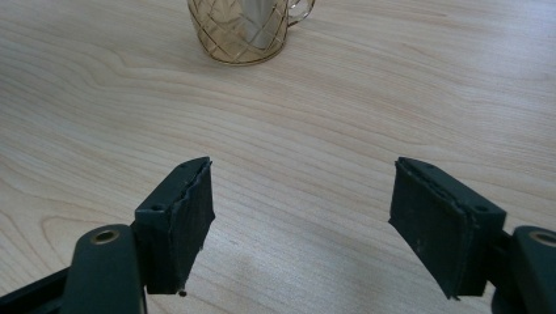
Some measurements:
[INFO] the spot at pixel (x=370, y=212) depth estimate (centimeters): 14
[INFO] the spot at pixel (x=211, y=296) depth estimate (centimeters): 12
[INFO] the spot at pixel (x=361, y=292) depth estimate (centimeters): 12
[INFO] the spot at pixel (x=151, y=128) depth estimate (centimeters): 18
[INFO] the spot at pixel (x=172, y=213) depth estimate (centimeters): 7
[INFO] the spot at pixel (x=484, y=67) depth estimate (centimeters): 20
